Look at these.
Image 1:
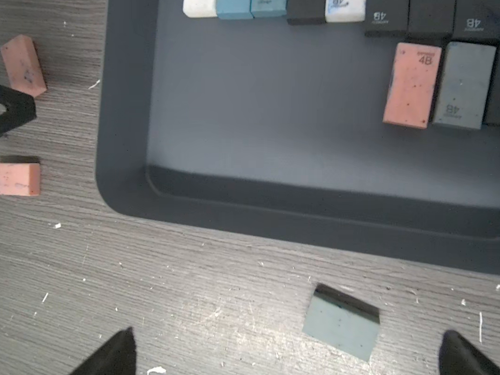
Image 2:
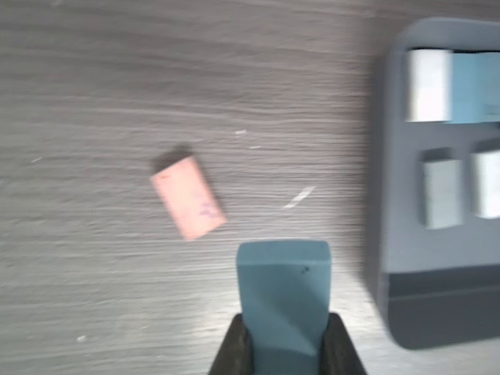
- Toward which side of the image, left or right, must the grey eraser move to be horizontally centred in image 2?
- left
